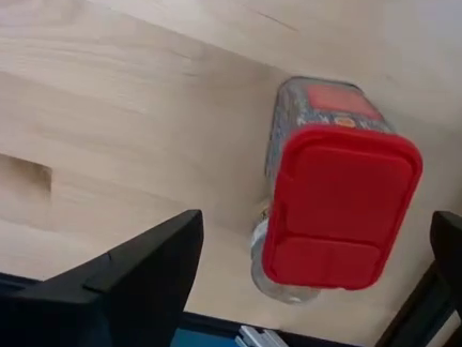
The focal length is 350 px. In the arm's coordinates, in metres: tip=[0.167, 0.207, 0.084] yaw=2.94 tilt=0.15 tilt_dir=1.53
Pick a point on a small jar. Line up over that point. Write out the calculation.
Small jar: at (265, 263)
Where the gripper would land: (313, 205)
Error right in the picture: about -0.016 m
Error up in the picture: about -0.026 m
Picture right, in the arm's axes = (cos(yaw), sin(yaw)) = (cos(2.94), sin(2.94)) = (-0.980, 0.200)
Picture up, in the arm's axes = (-sin(yaw), cos(yaw)) = (-0.200, -0.980)
Move = error right * picture right + error up * picture up = -0.016 * (-0.980, 0.200) + (-0.026) * (-0.200, -0.980) = (0.021, 0.022) m
Goal = tip + move = (0.167, 0.207) + (0.021, 0.022) = (0.188, 0.229) m
Distance to move = sqrt(0.021^2 + 0.022^2) = 0.030 m
Lined up before the move (within 0.02 m)? 0.030 >= 0.02, so no
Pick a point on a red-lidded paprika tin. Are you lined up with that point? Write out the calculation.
Red-lidded paprika tin: at (339, 205)
Where the gripper would land: (313, 205)
Error right in the picture: about 0.009 m
Error up in the picture: about 0.000 m
Picture right, in the arm's axes = (cos(yaw), sin(yaw)) = (cos(2.94), sin(2.94)) = (-0.980, 0.200)
Picture up, in the arm's axes = (-sin(yaw), cos(yaw)) = (-0.200, -0.980)
Move = error right * picture right + error up * picture up = 0.009 * (-0.980, 0.200) + 0.000 * (-0.200, -0.980) = (-0.009, 0.002) m
Goal = tip + move = (0.167, 0.207) + (-0.009, 0.002) = (0.158, 0.209) m
Distance to move = sqrt((-0.009)^2 + 0.002^2) = 0.009 m
Lined up (within 0.02 m)? 0.009 < 0.02, so yes
